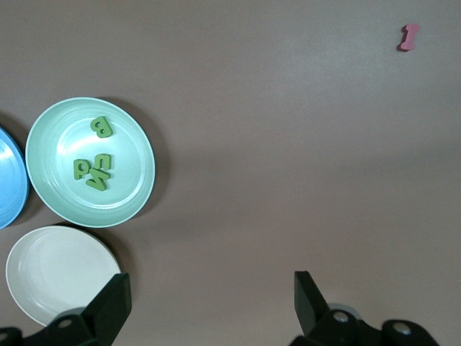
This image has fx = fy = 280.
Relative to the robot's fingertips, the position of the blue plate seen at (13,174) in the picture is higher.
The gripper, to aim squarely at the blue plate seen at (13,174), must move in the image up.
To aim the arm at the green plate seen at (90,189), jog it 0.21 m left and 0.00 m up.
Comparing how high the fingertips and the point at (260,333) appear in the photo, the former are higher.
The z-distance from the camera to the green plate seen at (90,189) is 0.44 m.
